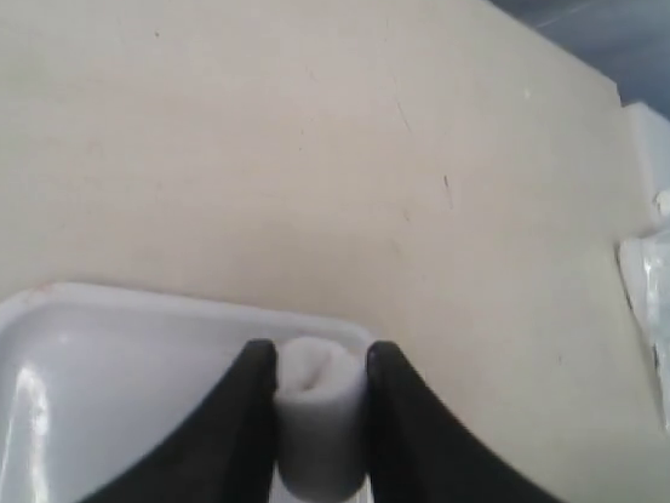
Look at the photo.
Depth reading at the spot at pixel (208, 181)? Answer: 258mm
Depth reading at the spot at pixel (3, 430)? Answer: 180mm
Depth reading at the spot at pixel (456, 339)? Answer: 375mm
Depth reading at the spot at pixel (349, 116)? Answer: 342mm
